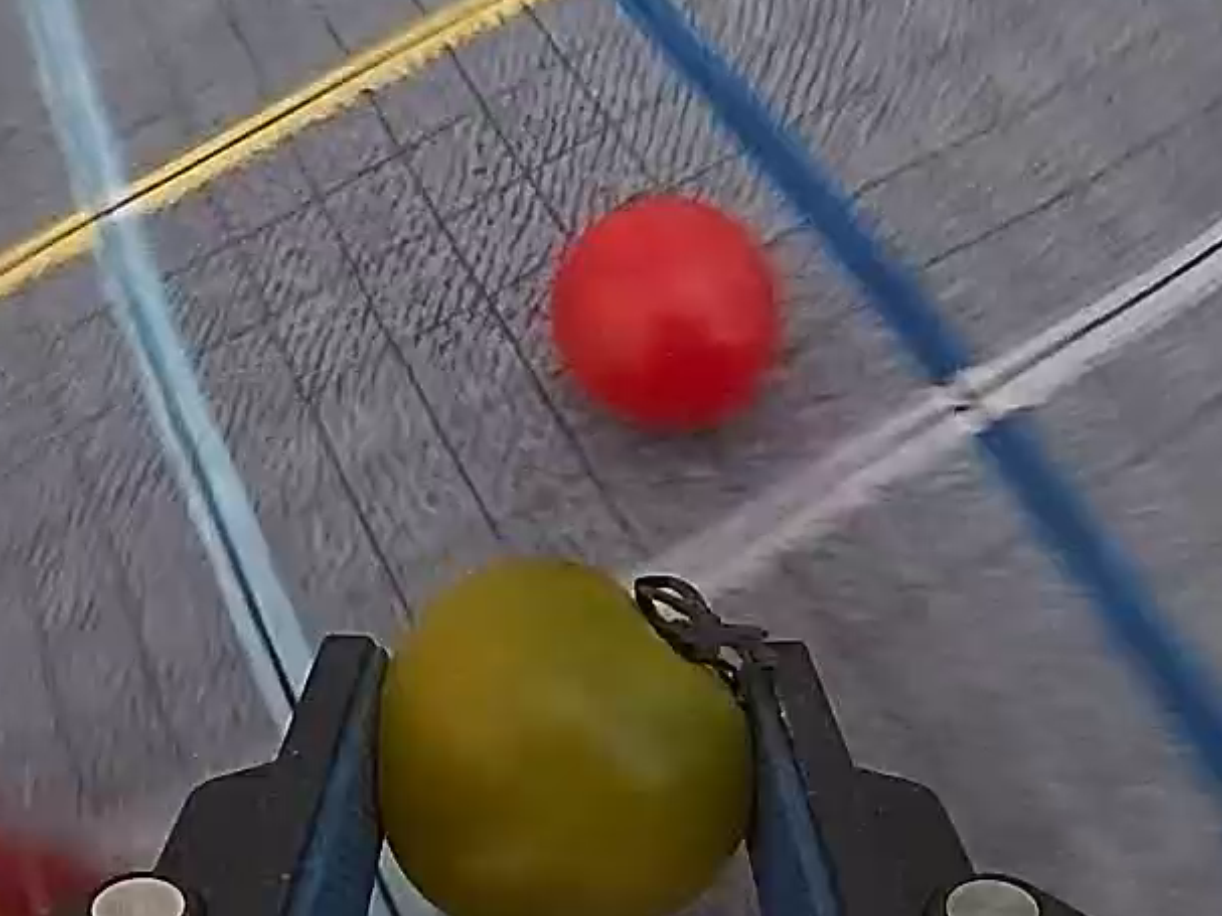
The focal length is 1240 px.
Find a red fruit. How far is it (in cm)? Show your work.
Position in the image: (657, 290)
Endpoints: (664, 196), (664, 427)
Span in the image = 427 - 196 = 231 px
True span ~ 3.1 cm
Distance from the camera = focal length * true span / span in the image = 1240 * 3.1 / 231 = 16.6 cm
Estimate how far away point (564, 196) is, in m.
0.198
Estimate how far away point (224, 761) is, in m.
0.163
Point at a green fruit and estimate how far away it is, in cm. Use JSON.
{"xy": [568, 772], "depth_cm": 10.2}
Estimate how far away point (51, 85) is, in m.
0.238
